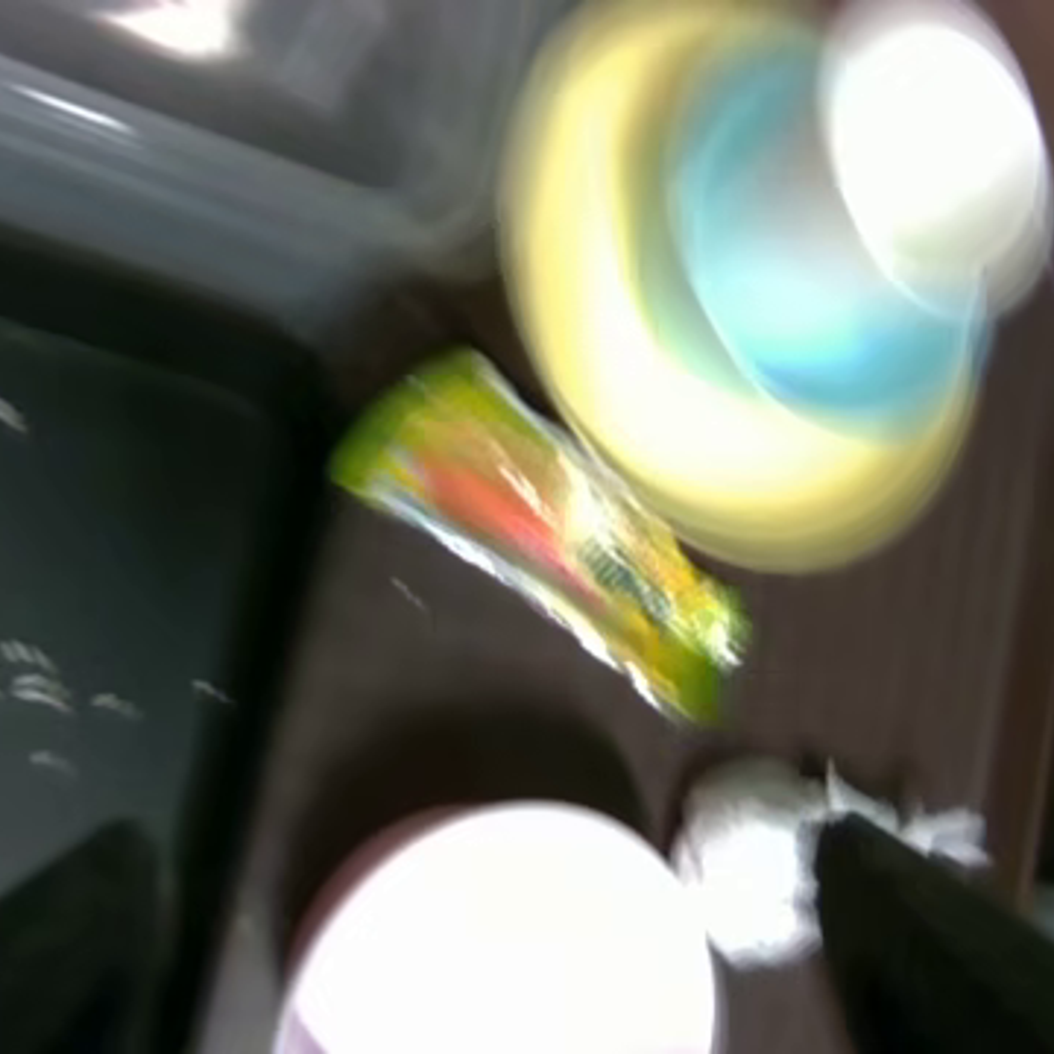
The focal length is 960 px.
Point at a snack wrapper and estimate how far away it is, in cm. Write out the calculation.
Pixel: (455, 458)
Edges: (522, 590), (606, 470)
Span in pixels = sqrt((606 - 522)^2 + (590 - 470)^2) = 146 px
Physical span: about 4.5 cm
Distance = focal length * physical span / span in pixels = 960 * 4.5 / 146 = 29.6 cm
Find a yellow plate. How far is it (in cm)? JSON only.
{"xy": [780, 493], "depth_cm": 32.7}
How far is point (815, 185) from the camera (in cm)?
24.8
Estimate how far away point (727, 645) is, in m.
0.320
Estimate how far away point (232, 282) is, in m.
0.253
